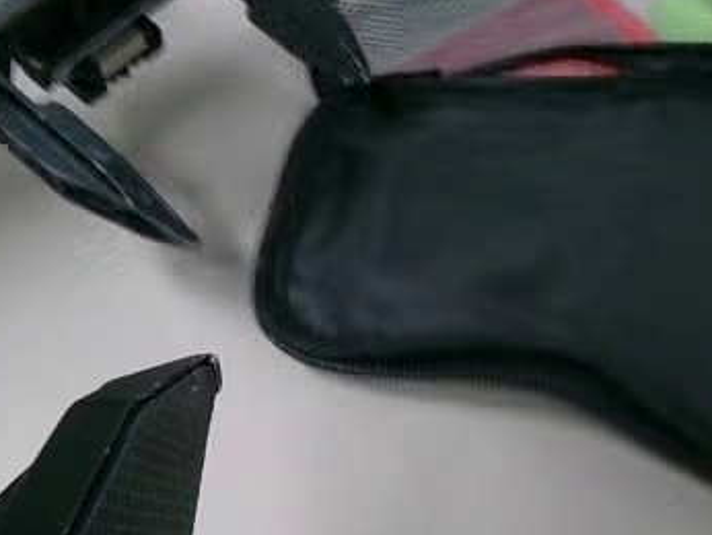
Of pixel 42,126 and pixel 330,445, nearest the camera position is pixel 330,445.
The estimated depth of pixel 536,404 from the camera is nineteen centimetres.
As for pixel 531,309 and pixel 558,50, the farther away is pixel 558,50.
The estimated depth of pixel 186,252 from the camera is twenty-five centimetres.
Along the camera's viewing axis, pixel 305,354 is twenty-one centimetres out.
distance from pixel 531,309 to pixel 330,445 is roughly six centimetres
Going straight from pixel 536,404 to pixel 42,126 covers fifteen centimetres.
